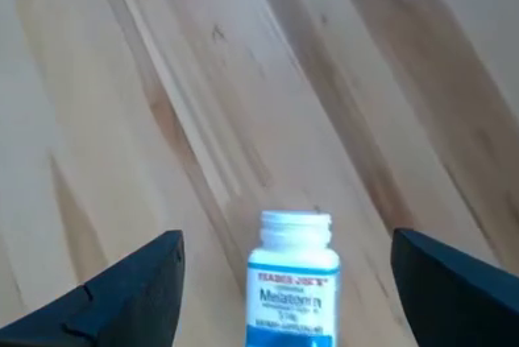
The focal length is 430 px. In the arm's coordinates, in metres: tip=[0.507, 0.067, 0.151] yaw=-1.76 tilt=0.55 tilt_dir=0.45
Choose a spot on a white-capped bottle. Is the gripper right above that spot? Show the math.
White-capped bottle: at (293, 264)
Where the gripper would land: (360, 222)
Error right in the picture ≈ -0.030 m
Error up in the picture ≈ -0.020 m
Picture right, in the arm's axes = (cos(yaw), sin(yaw)) = (cos(-1.76), sin(-1.76)) = (-0.188, -0.982)
Picture up, in the arm's axes = (-sin(yaw), cos(yaw)) = (0.982, -0.188)
Move = error right × picture right + error up × picture up = -0.030 × (-0.188, -0.982) + (-0.020) × (0.982, -0.188) = (-0.014, 0.033) m
Target = tip + move = (0.507, 0.067) + (-0.014, 0.033) = (0.493, 0.100) m
Distance to move = √((-0.014)² + 0.033²) = 0.036 m
Lined up (within 0.02 m)? 0.036 ≥ 0.02, so no
